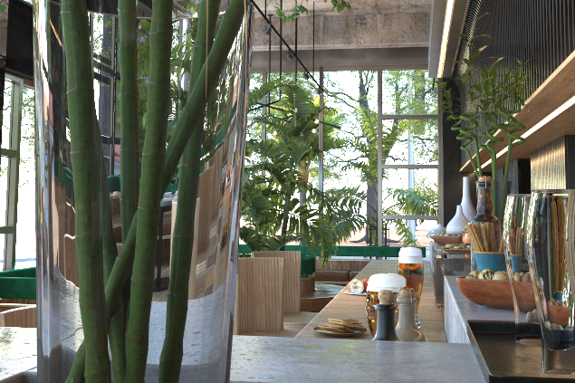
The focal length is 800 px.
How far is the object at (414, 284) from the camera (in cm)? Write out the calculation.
Opposite edges: (417, 247), (417, 328)
True size ≈ 23.4 cm
Size in pixels = 328 − 247 = 81 px
Distance from the camera = focal length × true size / size in pixels = 800 × 23.4 / 81 = 231.1 cm
